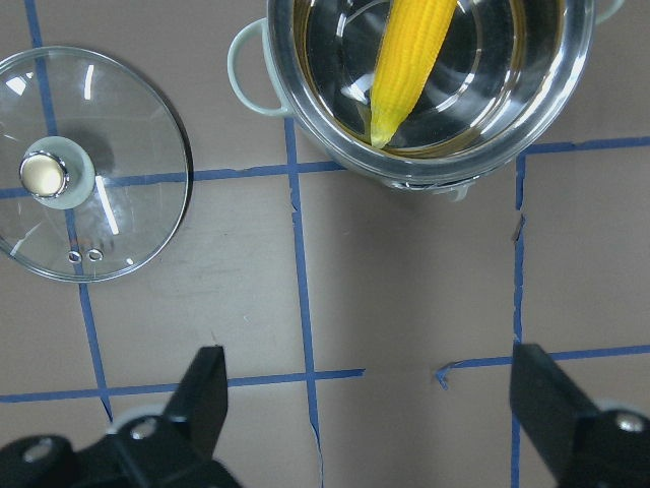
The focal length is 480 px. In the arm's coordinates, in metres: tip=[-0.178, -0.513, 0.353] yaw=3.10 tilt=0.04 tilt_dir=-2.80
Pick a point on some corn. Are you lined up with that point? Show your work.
Corn: at (406, 61)
Going straight down, the gripper lands at: (338, 216)
Error right in the picture ≈ 0.056 m
Error up in the picture ≈ 0.139 m
Picture right, in the arm's axes = (cos(yaw), sin(yaw)) = (cos(3.10), sin(3.10)) = (-0.999, 0.042)
Picture up, in the arm's axes = (-sin(yaw), cos(yaw)) = (-0.042, -0.999)
Move = error right · picture right + error up · picture up = 0.056 · (-0.999, 0.042) + 0.139 · (-0.042, -0.999) = (-0.062, -0.137) m
New position = tip + move = (-0.178, -0.513) + (-0.062, -0.137) = (-0.240, -0.650) m
Distance to move = √((-0.062)² + (-0.137)²) = 0.150 m
Lined up (within 0.02 m)? 0.150 ≥ 0.02, so no
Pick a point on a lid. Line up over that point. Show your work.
Lid: at (86, 164)
Going straight down, the gripper lands at: (338, 216)
Error right in the picture ≈ -0.239 m
Error up in the picture ≈ 0.061 m
Picture right, in the arm's axes = (cos(yaw), sin(yaw)) = (cos(3.10), sin(3.10)) = (-0.999, 0.042)
Picture up, in the arm's axes = (-sin(yaw), cos(yaw)) = (-0.042, -0.999)
Move = error right · picture right + error up · picture up = -0.239 · (-0.999, 0.042) + 0.061 · (-0.042, -0.999) = (0.236, -0.071) m
New position = tip + move = (-0.178, -0.513) + (0.236, -0.071) = (0.058, -0.584) m
Distance to move = √(0.236² + (-0.071)²) = 0.246 m
Lined up before moving (within 0.02 m)? 0.246 ≥ 0.02, so no
